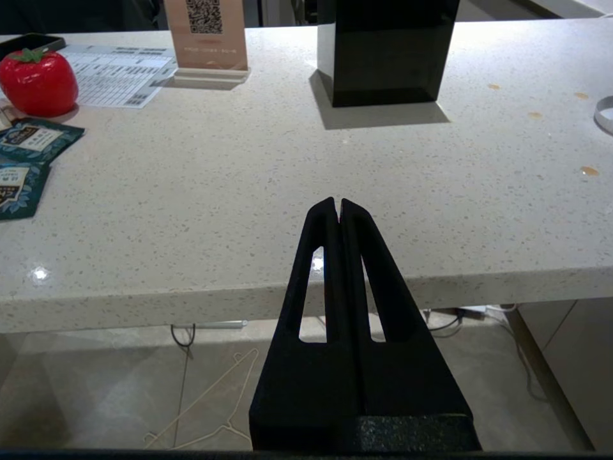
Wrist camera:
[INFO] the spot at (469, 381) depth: 113.6 centimetres
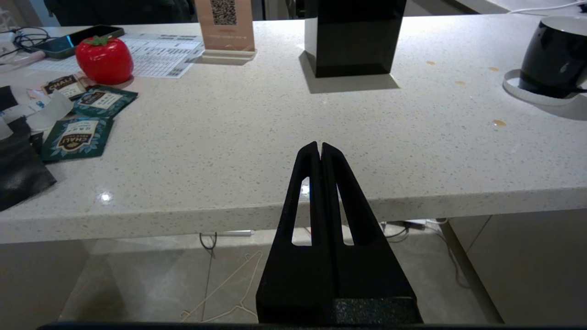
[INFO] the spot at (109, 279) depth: 115.4 centimetres
